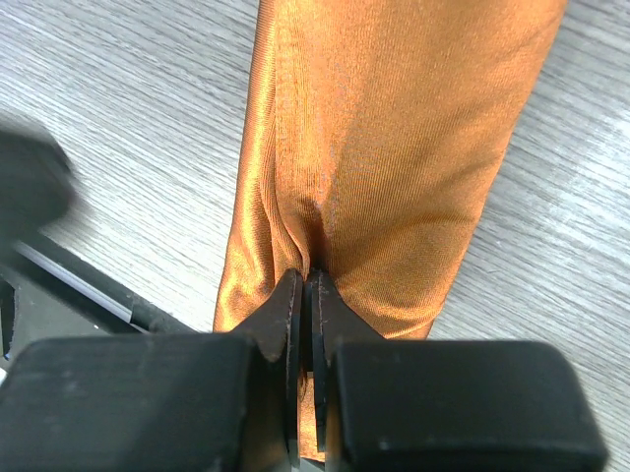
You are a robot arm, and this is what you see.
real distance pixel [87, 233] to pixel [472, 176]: 7 in.
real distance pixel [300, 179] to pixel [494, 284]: 3 in.
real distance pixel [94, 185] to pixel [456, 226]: 6 in.
